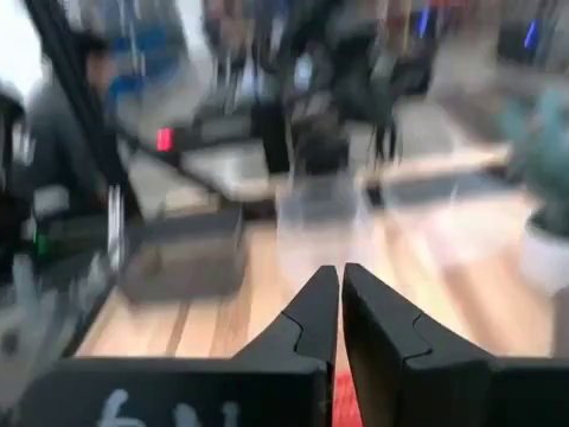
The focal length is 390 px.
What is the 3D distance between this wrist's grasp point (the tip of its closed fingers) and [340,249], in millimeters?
521

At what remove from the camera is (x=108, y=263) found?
0.62 m

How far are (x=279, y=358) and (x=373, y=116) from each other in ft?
1.36

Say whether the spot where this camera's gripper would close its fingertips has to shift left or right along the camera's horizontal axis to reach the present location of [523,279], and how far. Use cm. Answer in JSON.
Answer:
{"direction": "right", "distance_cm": 30.1}

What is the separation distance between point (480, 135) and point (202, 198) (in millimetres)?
2079

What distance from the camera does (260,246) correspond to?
2.211ft

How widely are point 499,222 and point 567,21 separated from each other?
3658mm

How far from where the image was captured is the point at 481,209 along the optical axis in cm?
64.6

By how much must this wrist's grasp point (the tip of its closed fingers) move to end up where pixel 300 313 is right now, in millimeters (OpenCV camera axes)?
(-13, 0, -34)

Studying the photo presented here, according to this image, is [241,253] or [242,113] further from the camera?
[242,113]

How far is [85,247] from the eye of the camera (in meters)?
0.79

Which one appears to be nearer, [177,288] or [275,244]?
[177,288]

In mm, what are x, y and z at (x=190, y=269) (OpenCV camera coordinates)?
(-156, 93, 645)

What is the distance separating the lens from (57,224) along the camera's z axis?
2.717ft

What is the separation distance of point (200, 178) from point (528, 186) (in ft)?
1.70

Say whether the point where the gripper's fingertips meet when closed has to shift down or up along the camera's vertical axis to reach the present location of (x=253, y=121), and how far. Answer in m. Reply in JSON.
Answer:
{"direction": "up", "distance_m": 0.306}

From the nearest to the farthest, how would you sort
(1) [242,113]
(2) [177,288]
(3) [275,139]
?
(2) [177,288] → (3) [275,139] → (1) [242,113]

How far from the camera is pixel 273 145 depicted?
118.6 centimetres

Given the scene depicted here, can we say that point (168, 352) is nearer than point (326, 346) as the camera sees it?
No

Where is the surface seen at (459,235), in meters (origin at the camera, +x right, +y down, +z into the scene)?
(0.277, 0.035, 0.596)

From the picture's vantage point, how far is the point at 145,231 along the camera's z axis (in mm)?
722

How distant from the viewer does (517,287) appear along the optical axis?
0.48 meters

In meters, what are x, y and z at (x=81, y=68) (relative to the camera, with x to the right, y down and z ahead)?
(-0.315, -0.225, 0.606)

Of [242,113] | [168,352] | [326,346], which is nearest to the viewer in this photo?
[326,346]

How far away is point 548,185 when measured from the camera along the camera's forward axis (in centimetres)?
42.3

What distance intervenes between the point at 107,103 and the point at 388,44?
46.3 cm

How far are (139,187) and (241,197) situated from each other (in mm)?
192
